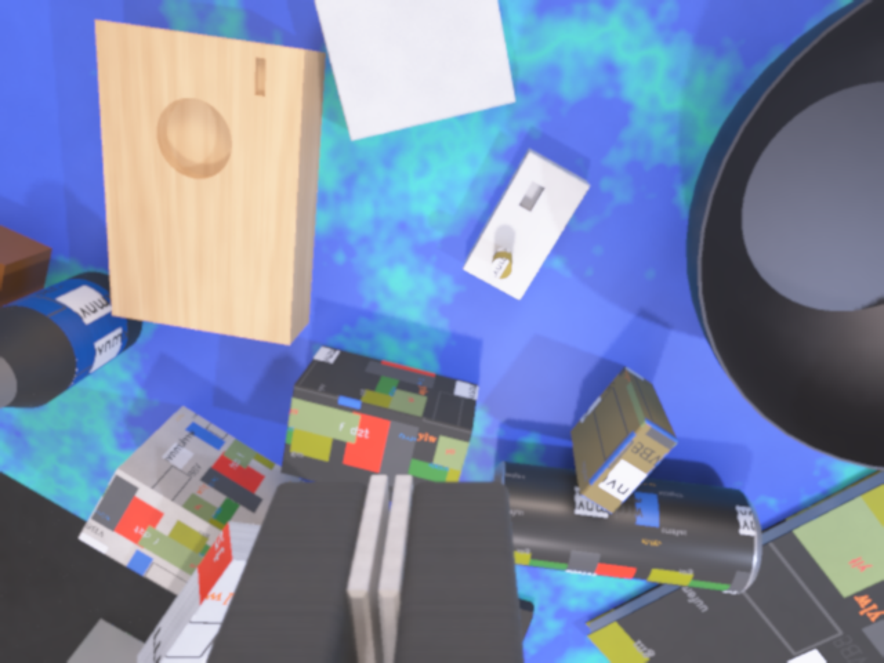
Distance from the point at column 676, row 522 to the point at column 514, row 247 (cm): 16 cm
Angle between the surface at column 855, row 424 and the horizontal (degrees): 77 degrees
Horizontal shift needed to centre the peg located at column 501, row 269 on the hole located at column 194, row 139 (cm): 15 cm
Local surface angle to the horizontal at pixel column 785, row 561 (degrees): 0 degrees
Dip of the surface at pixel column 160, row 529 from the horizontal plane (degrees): 0 degrees
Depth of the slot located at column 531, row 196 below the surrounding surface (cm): 1 cm
